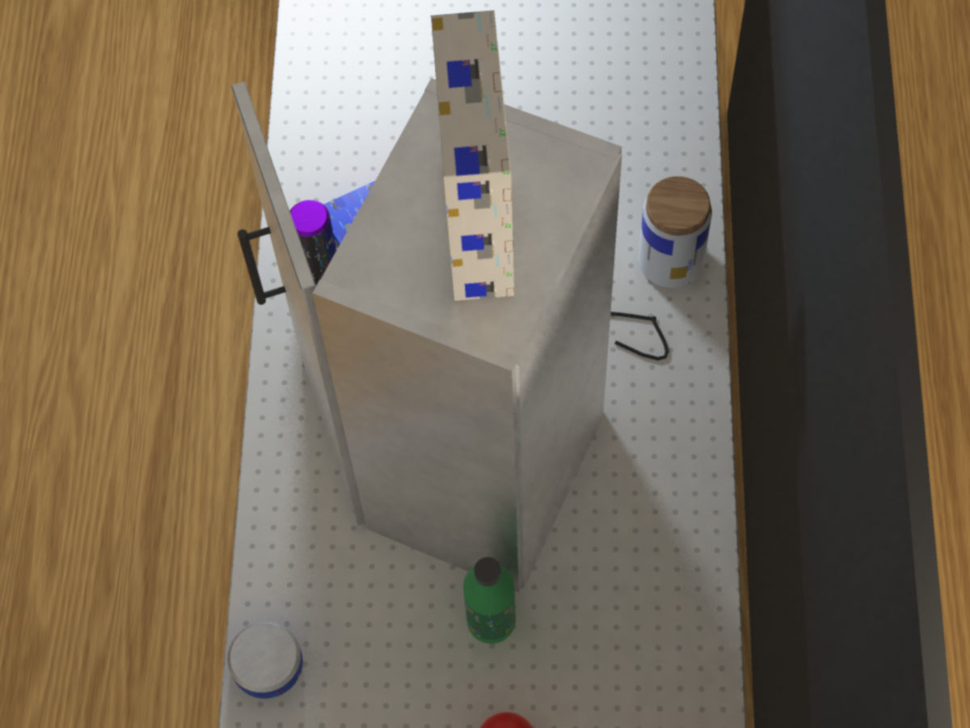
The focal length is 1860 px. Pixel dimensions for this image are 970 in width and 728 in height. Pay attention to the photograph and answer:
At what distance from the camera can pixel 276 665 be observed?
215.2cm

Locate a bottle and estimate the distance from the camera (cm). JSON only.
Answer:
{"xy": [490, 601], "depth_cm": 207.5}

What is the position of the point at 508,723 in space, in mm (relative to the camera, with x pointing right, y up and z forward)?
(27, -403, 2087)

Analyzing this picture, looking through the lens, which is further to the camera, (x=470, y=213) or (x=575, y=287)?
(x=575, y=287)

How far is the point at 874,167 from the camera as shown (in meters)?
1.81

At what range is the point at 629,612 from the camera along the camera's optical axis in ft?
7.24

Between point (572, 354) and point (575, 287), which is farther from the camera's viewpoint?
point (572, 354)

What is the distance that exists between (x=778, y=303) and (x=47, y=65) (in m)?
1.53

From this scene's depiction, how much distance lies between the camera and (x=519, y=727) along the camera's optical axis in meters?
2.09

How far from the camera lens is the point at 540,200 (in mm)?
1757

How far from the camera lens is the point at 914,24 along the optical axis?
3364 millimetres

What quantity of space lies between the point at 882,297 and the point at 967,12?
1.78 metres

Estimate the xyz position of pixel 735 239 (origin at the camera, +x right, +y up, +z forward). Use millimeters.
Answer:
(420, 209, 3120)

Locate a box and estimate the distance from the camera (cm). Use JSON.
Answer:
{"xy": [474, 154], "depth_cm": 152.8}

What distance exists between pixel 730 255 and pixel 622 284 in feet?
2.64

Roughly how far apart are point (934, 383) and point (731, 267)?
1.275 ft

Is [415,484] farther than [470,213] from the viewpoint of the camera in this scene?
Yes

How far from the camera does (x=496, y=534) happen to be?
2.08 meters

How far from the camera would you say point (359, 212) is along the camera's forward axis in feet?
5.76
